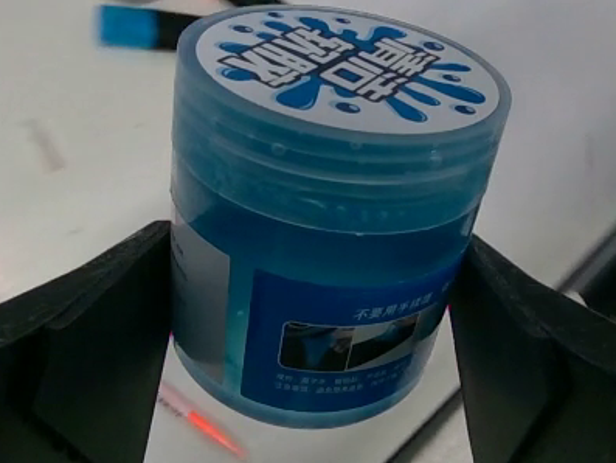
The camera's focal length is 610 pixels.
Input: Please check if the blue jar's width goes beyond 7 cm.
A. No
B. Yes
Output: A
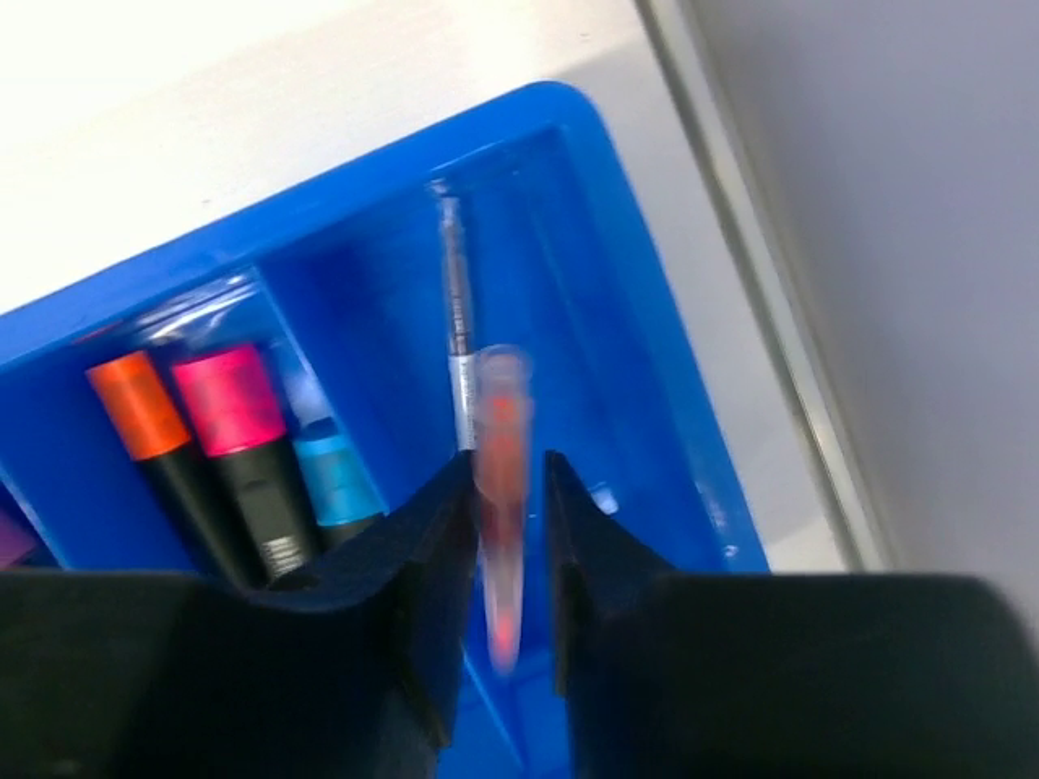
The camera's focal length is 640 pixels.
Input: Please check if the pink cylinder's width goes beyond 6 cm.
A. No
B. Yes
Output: A
